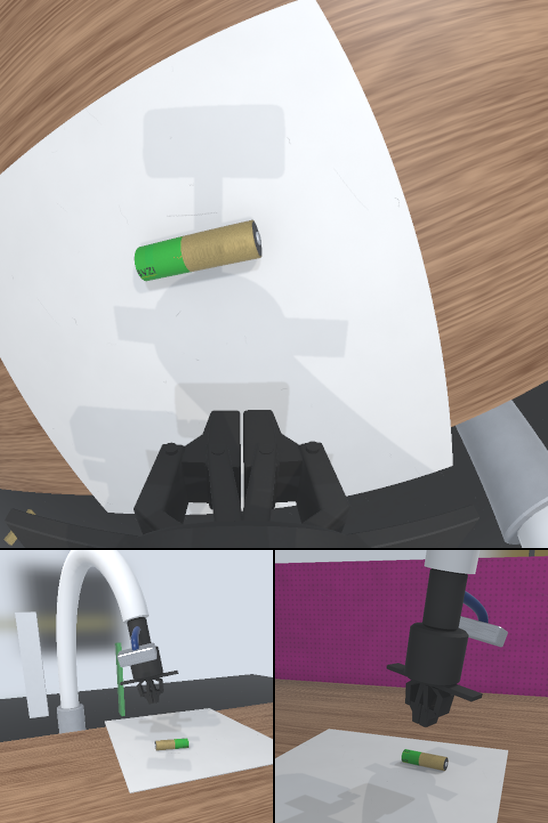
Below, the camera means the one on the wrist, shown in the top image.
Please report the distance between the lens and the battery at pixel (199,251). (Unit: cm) Somewhere near 17.9 centimetres.
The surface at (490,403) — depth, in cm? The surface at (490,403) sits about 21.5 centimetres away.
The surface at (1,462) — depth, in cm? It's 30.2 centimetres away.
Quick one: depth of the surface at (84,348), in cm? About 22.9 centimetres from the camera.
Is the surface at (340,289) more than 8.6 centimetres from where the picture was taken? Yep
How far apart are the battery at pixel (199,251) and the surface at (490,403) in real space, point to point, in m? Around 0.232 metres.
